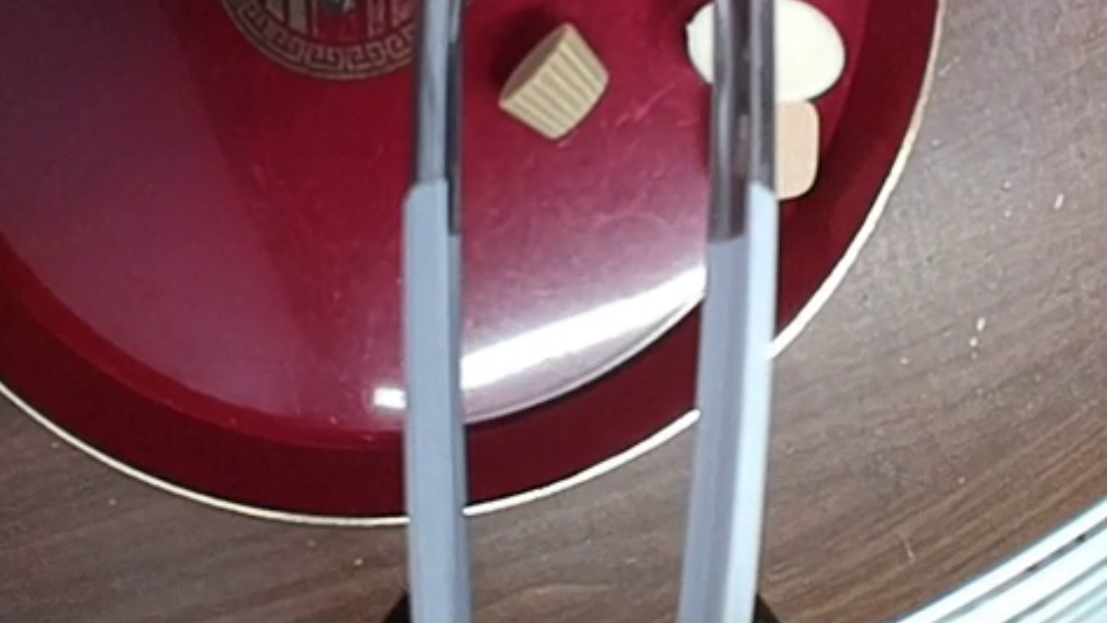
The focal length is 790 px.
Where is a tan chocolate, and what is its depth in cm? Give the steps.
Pixel: (555, 83)
Edge pixels: (520, 120), (591, 49)
Size in pixels = √((591 - 520)² + (120 - 49)²) = 100 px
Real size ≈ 2.4 cm
Depth = focal length · real size / size in pixels = 790 · 2.4 / 100 = 19.0 cm
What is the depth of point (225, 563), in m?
0.23
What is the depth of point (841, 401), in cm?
24.2
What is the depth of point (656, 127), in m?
0.20
